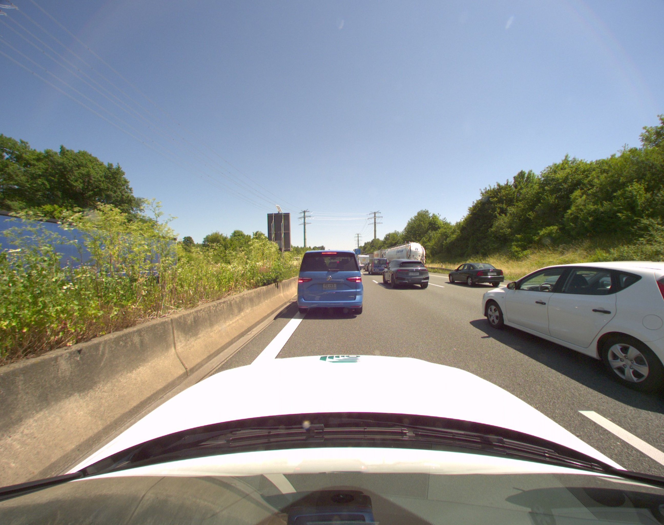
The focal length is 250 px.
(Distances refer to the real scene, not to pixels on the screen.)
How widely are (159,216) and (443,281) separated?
17971 mm

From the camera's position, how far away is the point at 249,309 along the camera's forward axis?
6.20 m

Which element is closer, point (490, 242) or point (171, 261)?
point (171, 261)

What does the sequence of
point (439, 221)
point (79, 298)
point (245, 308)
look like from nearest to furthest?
point (79, 298) < point (245, 308) < point (439, 221)

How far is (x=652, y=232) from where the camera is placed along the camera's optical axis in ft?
51.9

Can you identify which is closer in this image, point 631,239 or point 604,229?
point 631,239

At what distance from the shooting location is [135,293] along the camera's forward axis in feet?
11.6

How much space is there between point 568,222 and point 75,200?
211ft

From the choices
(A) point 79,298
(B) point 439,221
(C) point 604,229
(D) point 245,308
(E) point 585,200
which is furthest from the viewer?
(B) point 439,221

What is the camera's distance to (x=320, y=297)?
22.1ft

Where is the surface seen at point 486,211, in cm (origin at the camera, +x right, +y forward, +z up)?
(2160, 3576, 704)

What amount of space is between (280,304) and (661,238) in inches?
869

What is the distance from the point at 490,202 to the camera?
119 feet

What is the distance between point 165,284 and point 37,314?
6.44 ft

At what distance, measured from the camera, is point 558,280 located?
13.3 feet

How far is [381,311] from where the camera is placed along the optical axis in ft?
24.9

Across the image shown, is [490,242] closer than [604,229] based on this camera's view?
No

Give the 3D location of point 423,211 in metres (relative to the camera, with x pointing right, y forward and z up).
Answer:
(25.30, 72.66, 14.35)

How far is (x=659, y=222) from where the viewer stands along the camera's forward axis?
1631cm

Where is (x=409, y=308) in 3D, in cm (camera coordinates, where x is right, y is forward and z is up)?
(236, 801, -149)

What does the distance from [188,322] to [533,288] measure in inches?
235

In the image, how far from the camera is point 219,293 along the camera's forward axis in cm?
506

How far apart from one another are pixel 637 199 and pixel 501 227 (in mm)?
14579
